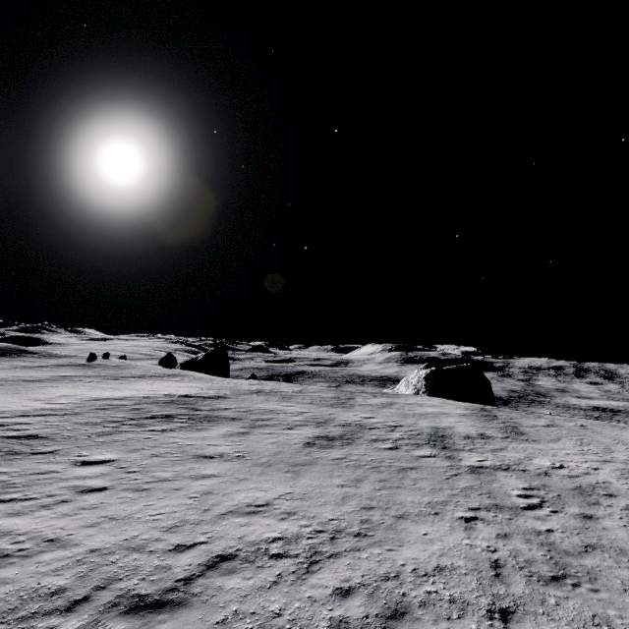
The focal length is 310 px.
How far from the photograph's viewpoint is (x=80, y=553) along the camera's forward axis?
754cm

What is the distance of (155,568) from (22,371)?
166ft

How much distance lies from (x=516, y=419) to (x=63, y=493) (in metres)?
33.8

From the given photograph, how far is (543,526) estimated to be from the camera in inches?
406

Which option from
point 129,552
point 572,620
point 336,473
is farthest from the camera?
point 336,473

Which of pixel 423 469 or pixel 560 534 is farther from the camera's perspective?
pixel 423 469

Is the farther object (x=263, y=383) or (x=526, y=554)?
(x=263, y=383)

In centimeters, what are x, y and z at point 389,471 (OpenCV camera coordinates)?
(351, 732, 1469)

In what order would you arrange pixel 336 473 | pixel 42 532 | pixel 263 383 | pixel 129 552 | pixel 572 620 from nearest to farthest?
1. pixel 572 620
2. pixel 129 552
3. pixel 42 532
4. pixel 336 473
5. pixel 263 383

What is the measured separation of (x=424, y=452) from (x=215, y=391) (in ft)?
83.1

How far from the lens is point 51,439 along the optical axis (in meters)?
16.0

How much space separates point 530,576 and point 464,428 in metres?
18.7

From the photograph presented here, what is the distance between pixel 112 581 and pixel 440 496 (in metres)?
10.8

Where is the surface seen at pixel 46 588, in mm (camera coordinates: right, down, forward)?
(-5455, 5575, 6406)

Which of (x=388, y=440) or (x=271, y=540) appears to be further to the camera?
(x=388, y=440)

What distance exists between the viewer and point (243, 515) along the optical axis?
981 cm

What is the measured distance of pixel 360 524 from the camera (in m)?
9.70

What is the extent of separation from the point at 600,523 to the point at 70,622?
15.1 meters

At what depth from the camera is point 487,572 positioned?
306 inches

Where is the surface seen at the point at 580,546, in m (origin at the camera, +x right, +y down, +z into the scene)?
(7.77, 6.80, 9.20)

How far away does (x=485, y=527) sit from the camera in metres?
10.0

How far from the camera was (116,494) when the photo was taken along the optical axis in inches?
420

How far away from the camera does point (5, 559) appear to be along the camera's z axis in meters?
7.19
